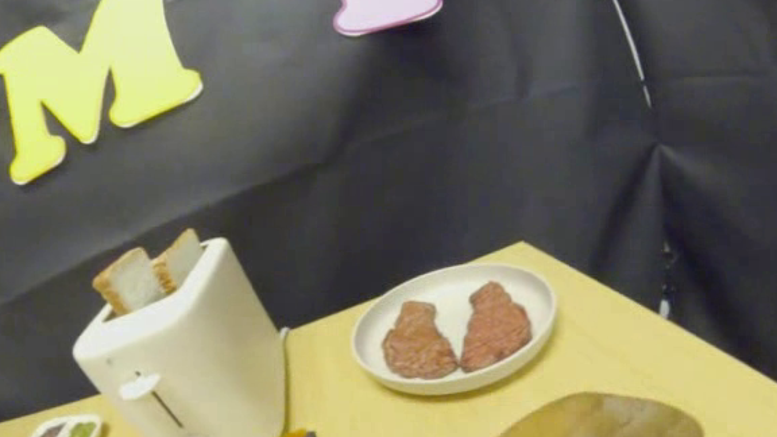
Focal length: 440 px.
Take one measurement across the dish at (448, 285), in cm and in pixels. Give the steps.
Actual size ≈ 20.0 cm
Opposite edges: (352, 350), (556, 310)
Size in pixels = √((556 - 352)² + (350 - 310)²) = 208 px
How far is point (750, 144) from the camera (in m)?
0.53
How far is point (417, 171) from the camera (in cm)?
63.8
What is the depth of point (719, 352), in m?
0.28
